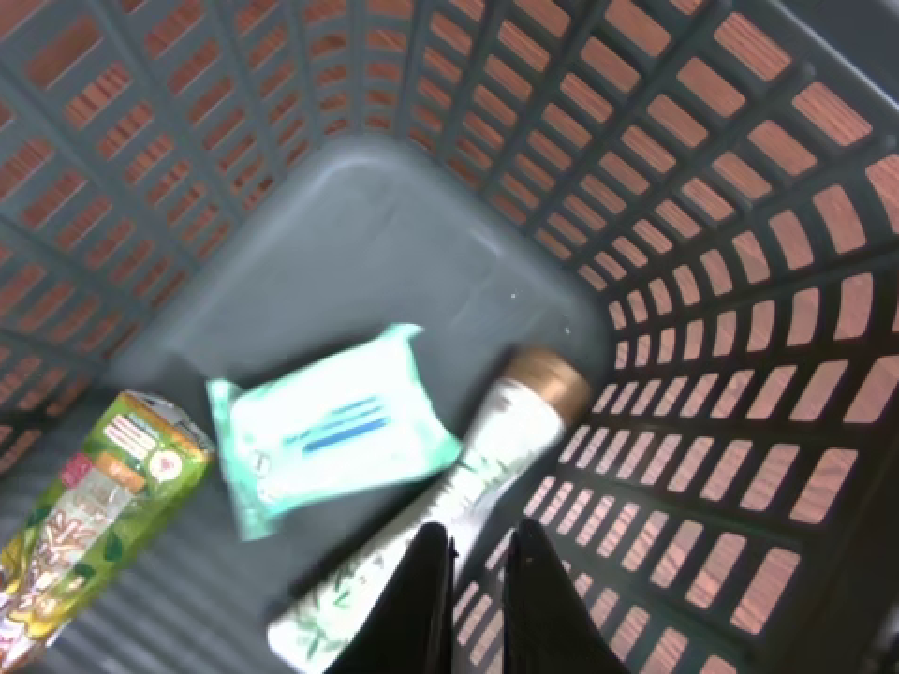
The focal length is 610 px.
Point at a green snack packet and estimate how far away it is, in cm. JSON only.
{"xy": [330, 433], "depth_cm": 33.8}
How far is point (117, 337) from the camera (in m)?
0.317
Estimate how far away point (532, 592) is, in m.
0.069
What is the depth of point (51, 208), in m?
0.227
